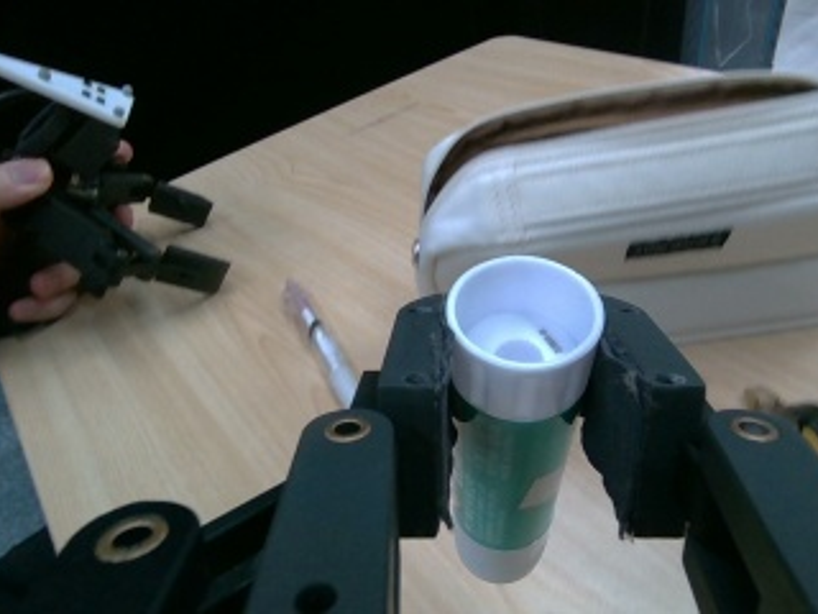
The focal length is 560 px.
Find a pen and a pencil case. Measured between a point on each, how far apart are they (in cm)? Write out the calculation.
Pen: pixel (297, 303), depth ≈ 33.2 cm
Pencil case: pixel (719, 190), depth ≈ 20.2 cm
Difference in the image plane ≈ 19.8 cm
Depth difference = 33.2 - 20.2 = 13.0 cm
Total distance = √(difference in the image plane² + depth difference²) = √(19.8² + 13.0²) = 23.7 cm
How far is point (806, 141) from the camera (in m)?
0.200
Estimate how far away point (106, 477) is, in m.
0.265
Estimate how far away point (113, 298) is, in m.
0.376
